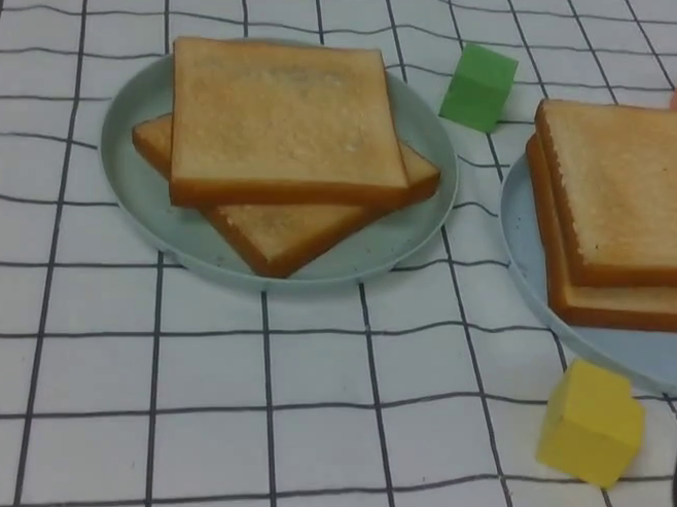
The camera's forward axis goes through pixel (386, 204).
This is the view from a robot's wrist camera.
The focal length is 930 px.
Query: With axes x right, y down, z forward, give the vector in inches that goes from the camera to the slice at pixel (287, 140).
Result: [-2.0, -1.3, 18.3]
